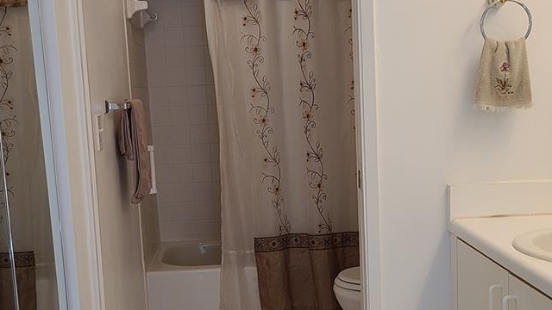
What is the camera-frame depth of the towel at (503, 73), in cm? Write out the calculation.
Opposite edges: (503, 40), (503, 109)
True size across the view ≈ 20.8 cm
Apparent size = 109 - 40 = 69 px
Focal length ≈ 780 px
Distance from the camera = focal length · true size / apparent size = 780 · 20.8 / 69 = 235.1 cm
